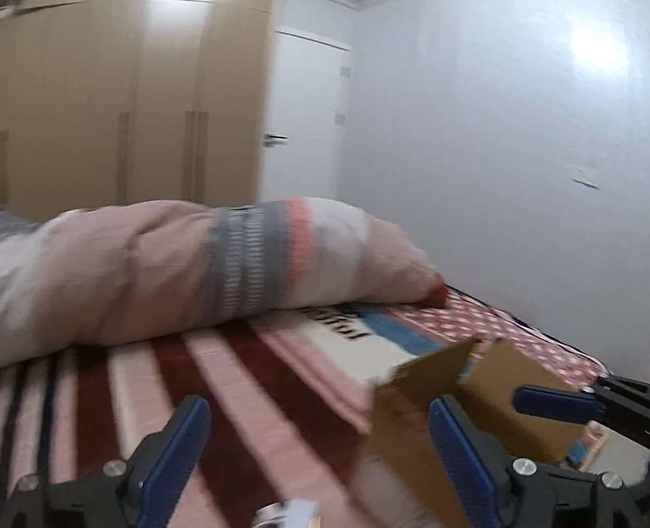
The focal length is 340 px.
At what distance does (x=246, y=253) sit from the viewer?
58.4cm

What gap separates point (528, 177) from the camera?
1688 millimetres

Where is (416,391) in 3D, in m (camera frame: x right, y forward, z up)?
(0.083, 0.281, -0.113)

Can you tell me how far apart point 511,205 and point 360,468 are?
197.3cm

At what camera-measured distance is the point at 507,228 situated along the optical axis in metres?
1.86

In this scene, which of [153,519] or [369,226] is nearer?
[153,519]

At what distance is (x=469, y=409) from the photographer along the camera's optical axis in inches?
12.78

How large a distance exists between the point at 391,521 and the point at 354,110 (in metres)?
3.15

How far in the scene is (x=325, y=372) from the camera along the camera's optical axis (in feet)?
1.70

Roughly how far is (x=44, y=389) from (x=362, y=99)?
3.06 m

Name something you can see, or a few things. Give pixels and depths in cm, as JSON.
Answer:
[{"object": "rolled duvet", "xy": [168, 271], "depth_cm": 52.4}, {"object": "striped bedspread", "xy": [234, 392], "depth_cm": 44.8}]

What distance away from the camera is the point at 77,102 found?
1.36 metres

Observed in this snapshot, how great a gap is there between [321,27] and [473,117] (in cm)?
165.9

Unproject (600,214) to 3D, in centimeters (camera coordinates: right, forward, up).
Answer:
(145.4, 133.8, 31.9)

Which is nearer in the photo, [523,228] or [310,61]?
[523,228]

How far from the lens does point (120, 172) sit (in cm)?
166.6

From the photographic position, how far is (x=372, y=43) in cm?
256.4

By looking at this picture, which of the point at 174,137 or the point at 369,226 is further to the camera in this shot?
the point at 174,137
